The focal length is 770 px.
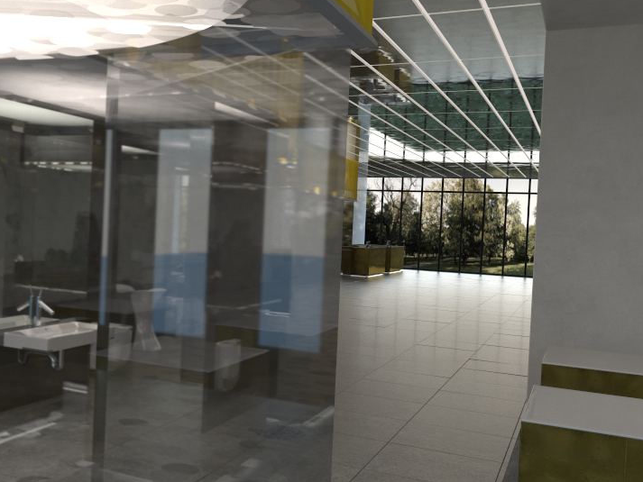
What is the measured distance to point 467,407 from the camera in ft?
38.7

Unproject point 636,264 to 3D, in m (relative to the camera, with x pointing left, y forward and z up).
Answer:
(-4.03, 11.62, -0.31)

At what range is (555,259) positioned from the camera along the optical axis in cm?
1189

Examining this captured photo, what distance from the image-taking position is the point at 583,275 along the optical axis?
1179 centimetres

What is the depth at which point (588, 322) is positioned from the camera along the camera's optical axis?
38.7 feet

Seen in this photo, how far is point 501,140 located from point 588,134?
61.8ft

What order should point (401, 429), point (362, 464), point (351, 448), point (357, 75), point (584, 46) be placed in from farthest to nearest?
point (357, 75) → point (584, 46) → point (401, 429) → point (351, 448) → point (362, 464)

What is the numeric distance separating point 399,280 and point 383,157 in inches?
245

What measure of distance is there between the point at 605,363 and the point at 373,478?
2.91 metres

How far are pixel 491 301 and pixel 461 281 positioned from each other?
37.5 feet

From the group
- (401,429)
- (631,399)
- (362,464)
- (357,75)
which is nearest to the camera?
(631,399)

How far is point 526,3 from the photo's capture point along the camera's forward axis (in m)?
12.4

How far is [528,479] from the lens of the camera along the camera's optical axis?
239 inches

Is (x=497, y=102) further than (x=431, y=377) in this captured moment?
Yes

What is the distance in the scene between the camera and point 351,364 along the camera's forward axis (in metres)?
14.6

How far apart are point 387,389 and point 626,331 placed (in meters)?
3.29

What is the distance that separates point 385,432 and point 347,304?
15.9 metres

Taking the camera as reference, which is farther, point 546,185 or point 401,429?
point 546,185

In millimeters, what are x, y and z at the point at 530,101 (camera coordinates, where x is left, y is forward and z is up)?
(-5111, 21459, 3553)

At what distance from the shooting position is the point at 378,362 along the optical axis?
15.0 meters

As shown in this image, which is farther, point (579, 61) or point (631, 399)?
point (579, 61)

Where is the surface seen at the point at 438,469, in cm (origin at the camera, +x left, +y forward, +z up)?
(-115, 859, -238)

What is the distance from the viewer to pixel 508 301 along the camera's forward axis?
3138 centimetres
